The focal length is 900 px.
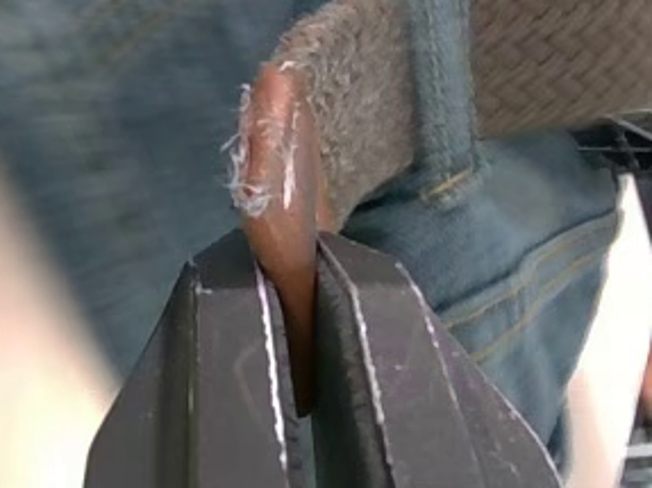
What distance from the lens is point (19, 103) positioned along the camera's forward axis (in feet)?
0.374

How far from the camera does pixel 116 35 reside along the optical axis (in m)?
0.131

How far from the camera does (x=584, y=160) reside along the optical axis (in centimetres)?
29.0

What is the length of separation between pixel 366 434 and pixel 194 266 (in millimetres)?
23

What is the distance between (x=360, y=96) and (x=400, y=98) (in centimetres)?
1.4

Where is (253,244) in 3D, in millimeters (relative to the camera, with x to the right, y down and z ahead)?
(-7, 0, 82)

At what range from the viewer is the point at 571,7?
179mm

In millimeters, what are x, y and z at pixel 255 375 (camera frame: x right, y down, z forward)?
(-6, 10, 69)

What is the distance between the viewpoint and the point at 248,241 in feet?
0.274

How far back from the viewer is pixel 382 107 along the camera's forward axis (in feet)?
0.455

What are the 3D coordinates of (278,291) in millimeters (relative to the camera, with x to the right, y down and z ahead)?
(-5, 4, 83)

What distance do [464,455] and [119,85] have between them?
0.084m

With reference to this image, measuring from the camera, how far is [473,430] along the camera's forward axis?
0.224ft

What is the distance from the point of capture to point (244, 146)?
8.7 cm

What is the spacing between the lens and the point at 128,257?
127mm
